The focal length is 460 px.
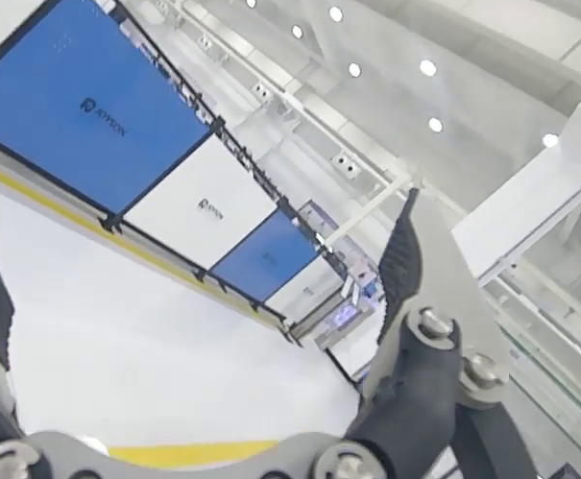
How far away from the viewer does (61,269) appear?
229.0 cm

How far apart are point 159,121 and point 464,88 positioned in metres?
7.777

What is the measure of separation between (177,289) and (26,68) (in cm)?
218.8

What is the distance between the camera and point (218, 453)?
2.571 m

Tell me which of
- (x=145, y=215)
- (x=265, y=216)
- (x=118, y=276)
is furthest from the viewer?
(x=265, y=216)

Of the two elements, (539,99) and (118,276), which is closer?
(118,276)

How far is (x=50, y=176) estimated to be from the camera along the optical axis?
8.536 feet

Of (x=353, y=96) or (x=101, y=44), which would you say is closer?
(x=101, y=44)

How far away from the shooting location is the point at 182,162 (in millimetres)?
3275

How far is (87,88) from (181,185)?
1218 mm

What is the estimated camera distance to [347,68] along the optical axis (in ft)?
33.596

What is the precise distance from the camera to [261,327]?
5.526 meters

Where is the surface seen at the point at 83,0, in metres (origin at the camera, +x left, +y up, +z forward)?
(0.995, 1.179, 1.979)

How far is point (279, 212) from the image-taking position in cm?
461.3

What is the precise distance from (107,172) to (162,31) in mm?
7472

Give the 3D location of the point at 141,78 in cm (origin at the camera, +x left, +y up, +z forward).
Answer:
(85.5, 95.1, 253.1)

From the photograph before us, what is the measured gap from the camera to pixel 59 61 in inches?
83.48

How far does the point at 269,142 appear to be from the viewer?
9.016 metres

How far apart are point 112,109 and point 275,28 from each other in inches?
326.06

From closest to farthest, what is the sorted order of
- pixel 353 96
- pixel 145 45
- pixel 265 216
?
pixel 145 45 → pixel 265 216 → pixel 353 96

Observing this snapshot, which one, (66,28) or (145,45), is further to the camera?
(145,45)

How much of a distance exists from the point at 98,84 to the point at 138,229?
54.48 inches

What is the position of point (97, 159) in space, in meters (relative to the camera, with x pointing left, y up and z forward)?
(1.217, 0.498, 2.756)
